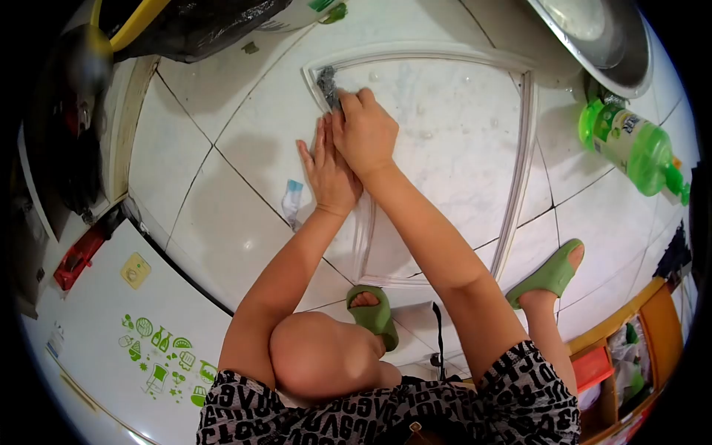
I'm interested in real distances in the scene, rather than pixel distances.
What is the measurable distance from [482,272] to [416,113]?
24.3 centimetres

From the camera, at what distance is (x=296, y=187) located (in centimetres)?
41.7

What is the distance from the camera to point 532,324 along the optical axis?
373 millimetres

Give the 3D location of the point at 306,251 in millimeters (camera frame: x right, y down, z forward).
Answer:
(-79, 50, 348)

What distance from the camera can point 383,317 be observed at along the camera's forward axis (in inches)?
21.46

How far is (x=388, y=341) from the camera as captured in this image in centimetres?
57.1

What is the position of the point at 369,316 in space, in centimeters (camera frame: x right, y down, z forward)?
(3.2, 24.4, 54.0)

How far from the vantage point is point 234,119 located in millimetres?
350

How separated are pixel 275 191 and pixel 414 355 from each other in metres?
0.79

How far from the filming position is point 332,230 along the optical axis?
377mm

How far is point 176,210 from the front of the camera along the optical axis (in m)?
0.53

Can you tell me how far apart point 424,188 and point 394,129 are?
0.424ft

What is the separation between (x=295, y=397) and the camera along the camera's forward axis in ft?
0.67

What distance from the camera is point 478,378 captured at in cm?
17.8

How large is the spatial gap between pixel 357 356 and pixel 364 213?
251 mm

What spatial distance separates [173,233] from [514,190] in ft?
3.11

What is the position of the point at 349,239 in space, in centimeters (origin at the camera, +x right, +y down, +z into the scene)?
(-1.7, 4.0, 47.3)
